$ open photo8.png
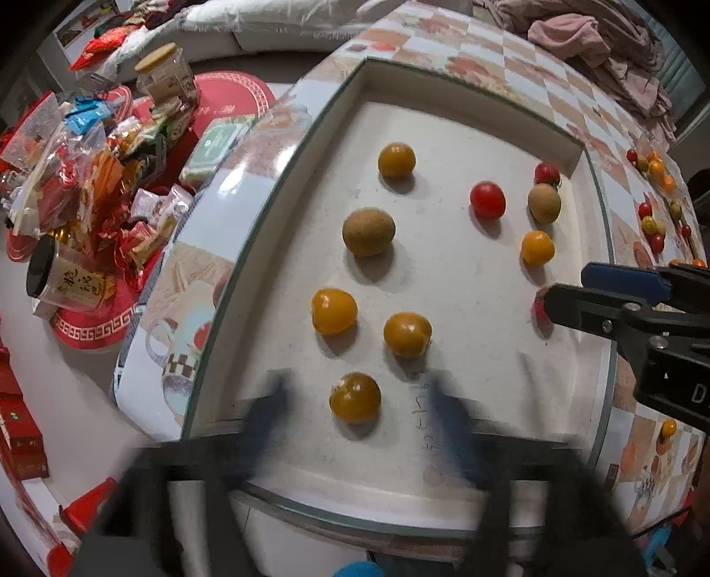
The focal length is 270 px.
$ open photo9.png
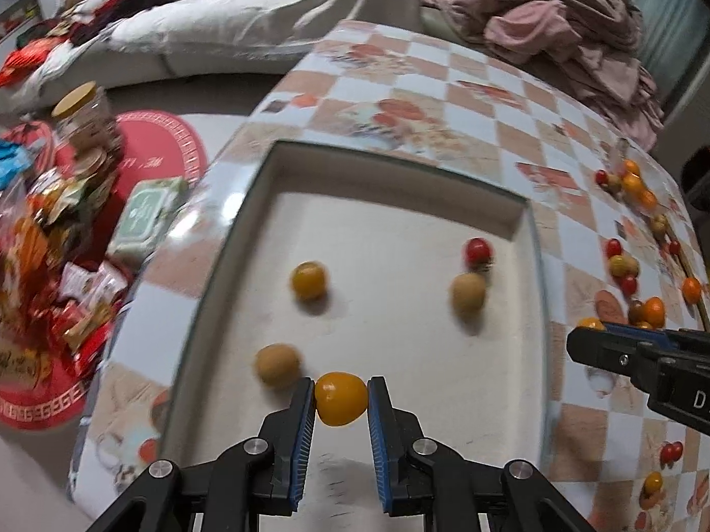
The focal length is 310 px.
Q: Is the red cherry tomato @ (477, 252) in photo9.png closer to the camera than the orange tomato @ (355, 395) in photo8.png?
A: no
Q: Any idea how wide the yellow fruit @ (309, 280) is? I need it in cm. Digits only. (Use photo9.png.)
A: 2.3
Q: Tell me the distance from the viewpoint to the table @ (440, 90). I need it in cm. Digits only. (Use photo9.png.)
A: 32.0
